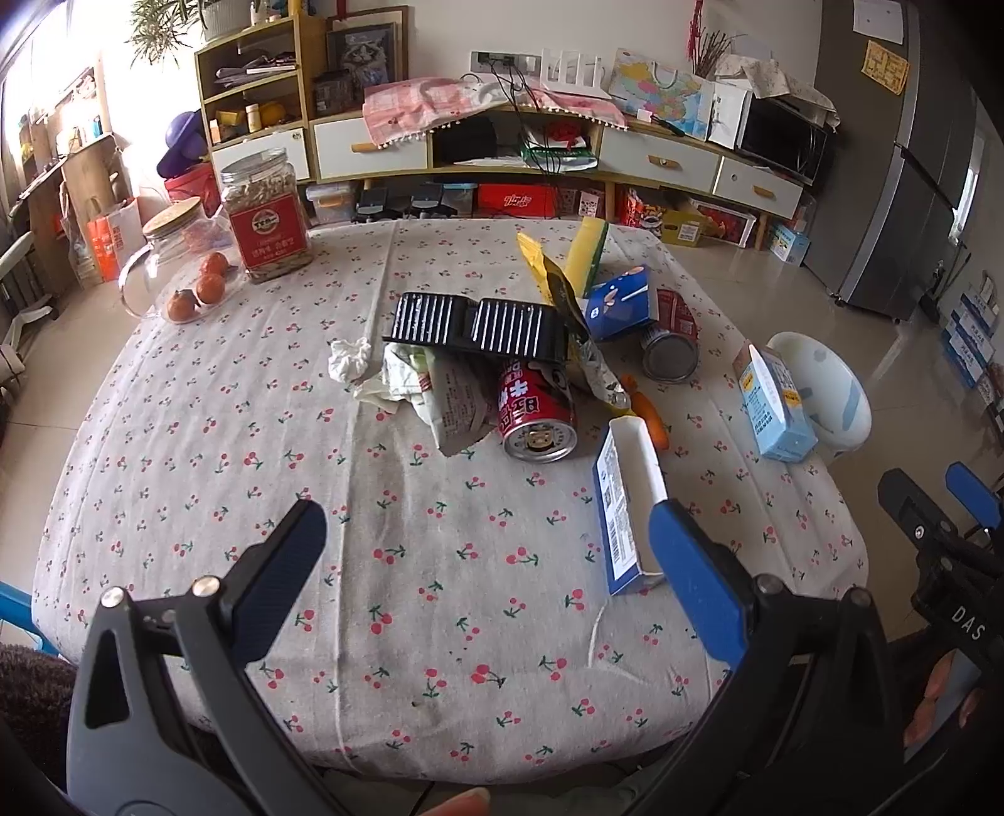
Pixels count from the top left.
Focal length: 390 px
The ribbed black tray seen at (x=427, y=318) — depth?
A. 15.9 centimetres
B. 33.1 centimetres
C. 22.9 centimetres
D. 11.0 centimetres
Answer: C
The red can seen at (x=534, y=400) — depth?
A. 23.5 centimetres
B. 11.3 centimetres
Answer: A
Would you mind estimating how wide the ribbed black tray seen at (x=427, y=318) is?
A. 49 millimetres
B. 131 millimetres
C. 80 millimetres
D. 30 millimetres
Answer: D
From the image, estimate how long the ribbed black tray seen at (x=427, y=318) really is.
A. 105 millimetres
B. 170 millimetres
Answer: A
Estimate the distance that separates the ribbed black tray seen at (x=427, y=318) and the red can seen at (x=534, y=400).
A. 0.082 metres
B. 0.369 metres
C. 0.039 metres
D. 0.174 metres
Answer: A
